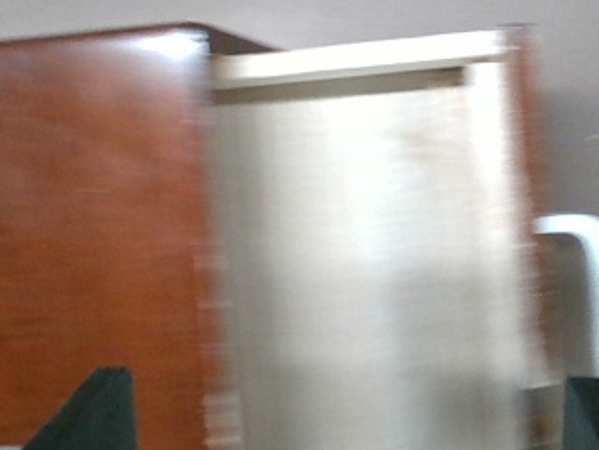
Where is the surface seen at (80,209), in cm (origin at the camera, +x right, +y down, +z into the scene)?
(-8.4, -0.6, 29.0)

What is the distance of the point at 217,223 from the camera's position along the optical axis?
28.5cm

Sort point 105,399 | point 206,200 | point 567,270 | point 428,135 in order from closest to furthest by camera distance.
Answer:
point 105,399 < point 206,200 < point 428,135 < point 567,270

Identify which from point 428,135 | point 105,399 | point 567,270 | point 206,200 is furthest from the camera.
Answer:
point 567,270

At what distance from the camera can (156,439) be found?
0.297 metres

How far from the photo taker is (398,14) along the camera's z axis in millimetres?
453

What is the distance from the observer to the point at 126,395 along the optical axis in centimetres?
14.6

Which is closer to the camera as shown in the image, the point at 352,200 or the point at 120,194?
the point at 120,194

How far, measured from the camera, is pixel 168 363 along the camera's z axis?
0.955 feet

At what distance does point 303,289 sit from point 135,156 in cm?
11.7

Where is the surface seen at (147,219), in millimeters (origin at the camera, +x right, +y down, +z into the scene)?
(-58, -3, 285)

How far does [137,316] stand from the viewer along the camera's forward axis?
0.955 feet

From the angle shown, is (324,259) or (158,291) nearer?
(158,291)

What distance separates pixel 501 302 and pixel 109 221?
18.1 cm

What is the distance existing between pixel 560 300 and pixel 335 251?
0.179 m

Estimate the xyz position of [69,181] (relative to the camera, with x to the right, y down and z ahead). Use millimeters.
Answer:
(-89, -17, 289)

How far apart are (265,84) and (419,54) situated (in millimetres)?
67

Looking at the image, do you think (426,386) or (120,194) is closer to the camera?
(120,194)

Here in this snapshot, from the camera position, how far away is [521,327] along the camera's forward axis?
0.342 meters

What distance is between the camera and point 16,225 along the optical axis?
29.6cm

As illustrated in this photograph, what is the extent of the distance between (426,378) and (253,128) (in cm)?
14.6

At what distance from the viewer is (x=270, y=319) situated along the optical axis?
369 millimetres

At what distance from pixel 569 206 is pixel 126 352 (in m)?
0.286
